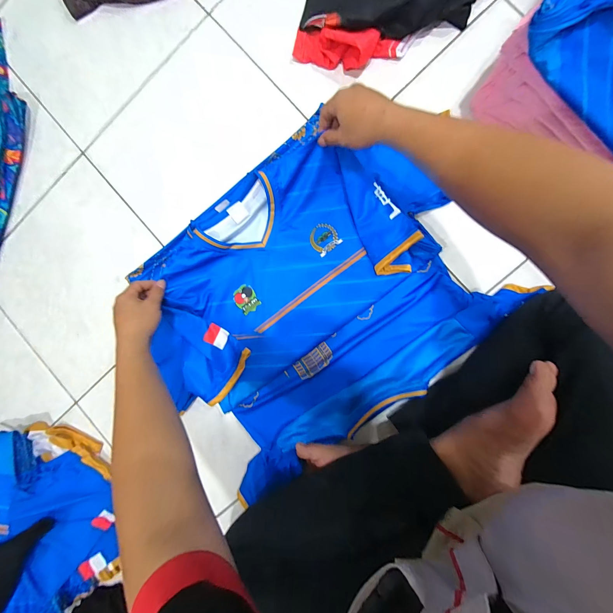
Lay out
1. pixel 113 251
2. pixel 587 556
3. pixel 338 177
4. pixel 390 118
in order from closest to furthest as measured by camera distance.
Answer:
1. pixel 587 556
2. pixel 390 118
3. pixel 338 177
4. pixel 113 251

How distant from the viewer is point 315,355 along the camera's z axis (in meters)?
0.53

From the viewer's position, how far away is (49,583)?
0.54 m

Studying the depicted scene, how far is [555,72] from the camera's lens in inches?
13.87

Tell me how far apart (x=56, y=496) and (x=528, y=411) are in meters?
0.88

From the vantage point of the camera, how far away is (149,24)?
22.80 inches

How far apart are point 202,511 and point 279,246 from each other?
0.42 metres

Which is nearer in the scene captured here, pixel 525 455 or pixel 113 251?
pixel 525 455

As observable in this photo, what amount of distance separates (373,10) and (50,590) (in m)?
1.29

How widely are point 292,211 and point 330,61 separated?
0.31 meters

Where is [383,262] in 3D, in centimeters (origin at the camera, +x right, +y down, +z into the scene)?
(14.2, -8.2, 48.4)

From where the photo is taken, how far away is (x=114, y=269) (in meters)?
0.58

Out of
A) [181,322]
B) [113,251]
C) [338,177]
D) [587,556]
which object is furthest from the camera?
[113,251]

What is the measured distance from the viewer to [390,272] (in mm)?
496

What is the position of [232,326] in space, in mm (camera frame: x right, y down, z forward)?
(-154, 41, 540)

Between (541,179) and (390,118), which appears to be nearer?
(541,179)

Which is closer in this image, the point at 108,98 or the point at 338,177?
the point at 338,177

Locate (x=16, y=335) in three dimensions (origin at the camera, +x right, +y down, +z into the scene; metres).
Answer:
(-0.694, 0.068, 0.624)

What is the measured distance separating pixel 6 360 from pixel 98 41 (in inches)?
30.69

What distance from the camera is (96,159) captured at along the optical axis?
1.889 ft

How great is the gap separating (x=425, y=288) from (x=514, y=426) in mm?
256

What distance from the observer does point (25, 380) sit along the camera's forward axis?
627mm

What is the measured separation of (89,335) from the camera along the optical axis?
598 mm
